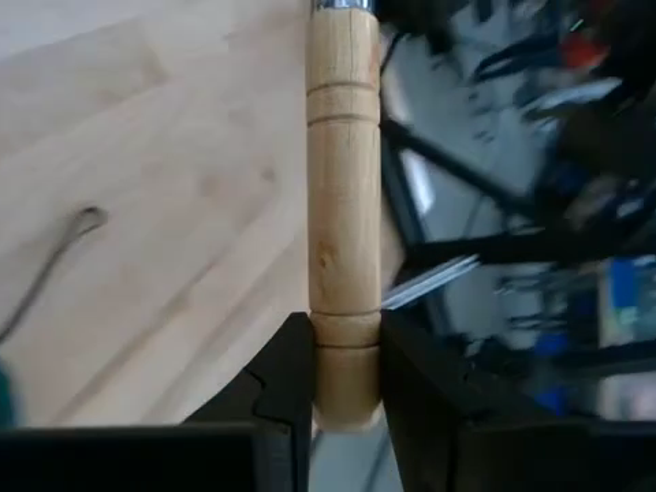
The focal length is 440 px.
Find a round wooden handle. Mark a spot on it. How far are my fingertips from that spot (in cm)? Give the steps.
Where the fingertips would meet: at (338, 327), depth ≈ 11.0 cm
Round wooden handle: at (343, 29), depth ≈ 9.7 cm
Ahead = object depth - fingertip depth = 9.7 - 11.0 = -1.3 cm
Right of the fingertips ≈ 0.0 cm
Down from the fingertips ≈ -6.8 cm
Distance = sqrt(ahead^2 + right^2 + down^2) = sqrt((-1.3)^2 + 0.0^2 + (-6.8)^2) = 6.9 cm
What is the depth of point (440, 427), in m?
0.06
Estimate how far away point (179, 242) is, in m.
0.35
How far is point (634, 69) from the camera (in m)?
0.20
